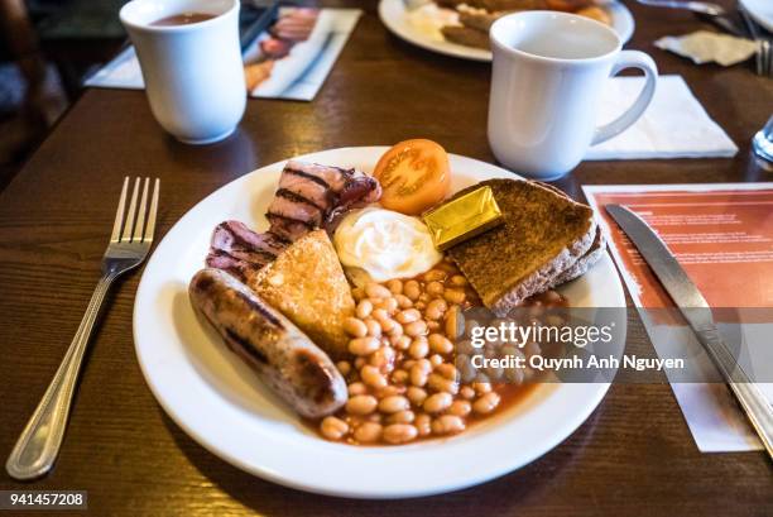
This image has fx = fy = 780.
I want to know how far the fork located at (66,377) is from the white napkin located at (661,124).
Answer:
455 millimetres
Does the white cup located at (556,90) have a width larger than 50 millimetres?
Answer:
yes
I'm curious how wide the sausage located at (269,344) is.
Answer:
29 millimetres
